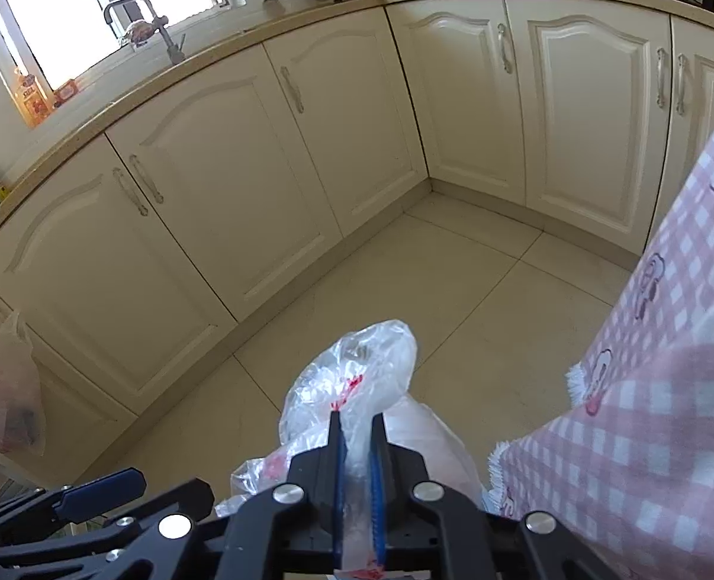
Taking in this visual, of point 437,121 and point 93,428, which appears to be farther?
point 437,121

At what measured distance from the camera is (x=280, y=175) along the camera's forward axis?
944mm

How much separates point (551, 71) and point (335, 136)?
63.0 centimetres

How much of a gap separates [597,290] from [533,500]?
34.03 inches

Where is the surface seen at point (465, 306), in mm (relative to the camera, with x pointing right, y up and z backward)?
(296, -41, -973)

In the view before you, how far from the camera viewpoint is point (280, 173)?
941 millimetres

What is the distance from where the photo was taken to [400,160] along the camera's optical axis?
1.22m

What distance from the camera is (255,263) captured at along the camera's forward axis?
3.314 feet

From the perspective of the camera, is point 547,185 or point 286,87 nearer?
point 286,87

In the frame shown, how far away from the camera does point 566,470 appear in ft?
0.56

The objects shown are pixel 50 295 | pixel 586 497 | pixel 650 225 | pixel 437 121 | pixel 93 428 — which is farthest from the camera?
pixel 437 121

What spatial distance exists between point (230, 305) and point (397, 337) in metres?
0.93

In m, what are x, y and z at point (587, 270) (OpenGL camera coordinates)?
(0.681, 0.075, -0.927)

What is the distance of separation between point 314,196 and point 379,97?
0.39m

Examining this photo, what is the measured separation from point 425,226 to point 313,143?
1.631 feet

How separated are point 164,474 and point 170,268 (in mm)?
578

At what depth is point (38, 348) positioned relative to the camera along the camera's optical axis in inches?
25.23

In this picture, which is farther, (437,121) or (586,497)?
(437,121)

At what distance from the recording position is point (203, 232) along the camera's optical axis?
86.3cm

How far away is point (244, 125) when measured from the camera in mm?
814

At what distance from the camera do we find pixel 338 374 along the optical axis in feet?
0.54

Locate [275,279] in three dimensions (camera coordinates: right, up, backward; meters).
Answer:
(-0.244, 0.033, -1.080)

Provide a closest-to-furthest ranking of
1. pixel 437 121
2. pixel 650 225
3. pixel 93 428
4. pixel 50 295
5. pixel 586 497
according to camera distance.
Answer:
pixel 586 497 → pixel 50 295 → pixel 650 225 → pixel 93 428 → pixel 437 121
